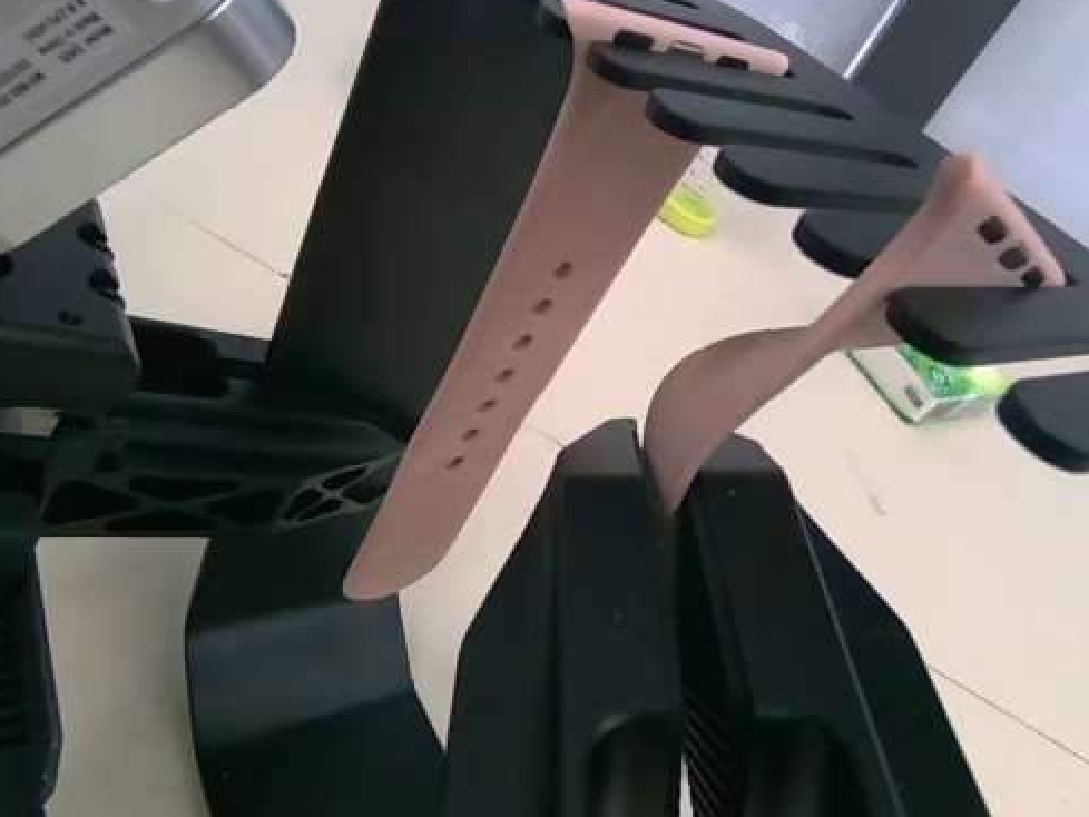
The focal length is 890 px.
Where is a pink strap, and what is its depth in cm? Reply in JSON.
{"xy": [969, 237], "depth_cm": 6.5}
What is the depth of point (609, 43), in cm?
8.7
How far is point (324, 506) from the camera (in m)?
0.15
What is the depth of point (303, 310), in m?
0.14
